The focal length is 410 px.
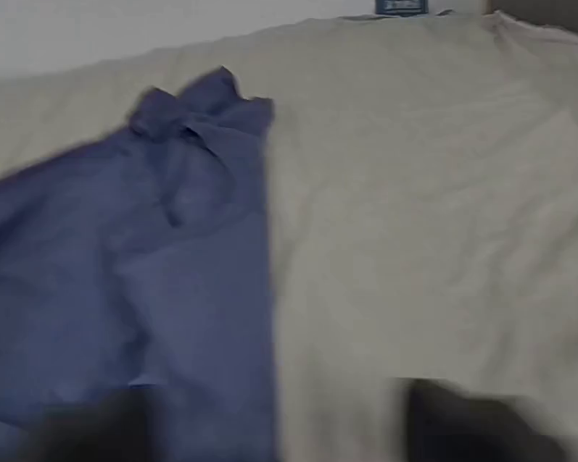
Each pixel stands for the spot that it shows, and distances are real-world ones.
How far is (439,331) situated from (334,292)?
0.268 ft

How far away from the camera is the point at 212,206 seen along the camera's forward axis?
0.383 metres

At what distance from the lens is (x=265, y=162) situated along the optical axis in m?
0.456

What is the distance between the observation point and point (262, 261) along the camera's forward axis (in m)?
0.324

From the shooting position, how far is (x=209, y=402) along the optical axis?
228mm

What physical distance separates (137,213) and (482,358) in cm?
32.1

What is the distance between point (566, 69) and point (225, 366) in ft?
2.552

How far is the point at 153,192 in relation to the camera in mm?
406

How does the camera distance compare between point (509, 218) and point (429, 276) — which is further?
point (509, 218)

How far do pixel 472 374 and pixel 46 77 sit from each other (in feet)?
3.901

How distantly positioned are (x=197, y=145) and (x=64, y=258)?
0.198 m

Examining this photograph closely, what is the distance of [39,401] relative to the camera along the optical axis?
23.0 cm

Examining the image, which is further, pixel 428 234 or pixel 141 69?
pixel 141 69

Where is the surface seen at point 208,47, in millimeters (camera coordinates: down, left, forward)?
(-460, 203, 955)

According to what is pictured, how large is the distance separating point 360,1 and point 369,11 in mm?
43

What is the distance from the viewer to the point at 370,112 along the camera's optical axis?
53.6cm

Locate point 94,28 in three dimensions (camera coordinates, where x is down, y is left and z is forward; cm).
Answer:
(-59.6, 58.1, 104.1)

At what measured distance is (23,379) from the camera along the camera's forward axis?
0.798ft

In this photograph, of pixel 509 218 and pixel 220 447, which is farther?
pixel 509 218

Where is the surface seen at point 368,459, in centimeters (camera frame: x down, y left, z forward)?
(12.6, -4.3, 20.4)

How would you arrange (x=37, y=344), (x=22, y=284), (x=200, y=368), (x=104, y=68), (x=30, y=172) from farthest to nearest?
(x=104, y=68) > (x=30, y=172) > (x=22, y=284) > (x=37, y=344) > (x=200, y=368)

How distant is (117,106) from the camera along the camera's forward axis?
64.7 cm

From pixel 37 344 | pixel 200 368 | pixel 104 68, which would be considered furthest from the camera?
pixel 104 68
